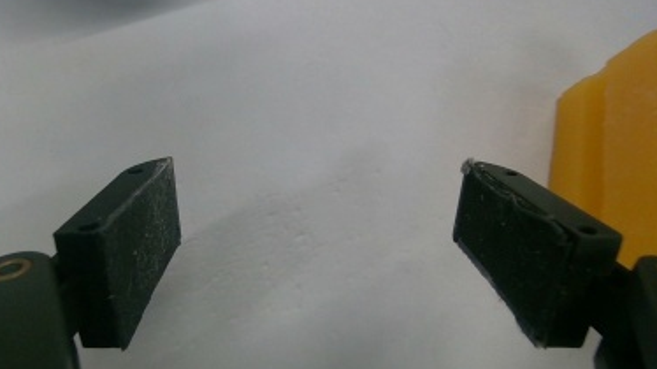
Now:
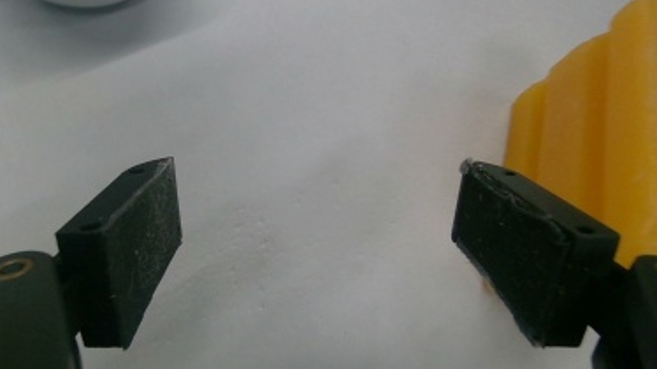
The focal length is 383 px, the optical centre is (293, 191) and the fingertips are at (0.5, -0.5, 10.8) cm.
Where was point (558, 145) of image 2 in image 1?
[629, 139]
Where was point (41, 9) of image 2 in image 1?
out of view
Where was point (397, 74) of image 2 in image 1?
[437, 61]
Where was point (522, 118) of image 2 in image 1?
[573, 113]
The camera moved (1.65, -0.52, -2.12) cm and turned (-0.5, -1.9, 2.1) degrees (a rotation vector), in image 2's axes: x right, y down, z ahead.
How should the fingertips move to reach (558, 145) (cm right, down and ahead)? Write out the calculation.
Same point in image 1: (629, 139)
Lens distortion: small
Without the rotation = (629, 139) rotated by (0.5, 1.9, -2.1) degrees = (650, 121)
Shift in x = 650 - 558 = 92 px
Pixels from centre = 650 - 293 = 357 px
Depth = (focal length * move right - pixels from centre * move ahead) / shift = (383 * 1.65 - 357 * (-2.12)) / 92 = (631.95 - (-756.84)) / 92 = 1388.79 / 92 = 15.1 cm
Right of the camera ≈ 10.6 cm
Down from the camera ≈ -1.9 cm
From the fingertips = (right, down, depth) - fingertips = (10.6, -1.9, 15.1) - (0.5, -0.5, 10.8) = (10.1, -1.4, 4.3) cm
Would closing now pinch that exact spot? no
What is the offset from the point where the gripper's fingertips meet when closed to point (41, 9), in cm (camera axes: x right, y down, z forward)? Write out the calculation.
Same point in image 1: out of view, so can't triangulate
Depth ≈ 18.2 cm
Right of the camera ≈ -12.1 cm
Down from the camera ≈ -8.8 cm
From the fingertips = (right, down, depth) - fingertips = (-12.1, -8.8, 18.2) - (0.5, -0.5, 10.8) = (-12.6, -8.3, 7.4) cm
Would closing now pinch that exact spot? no
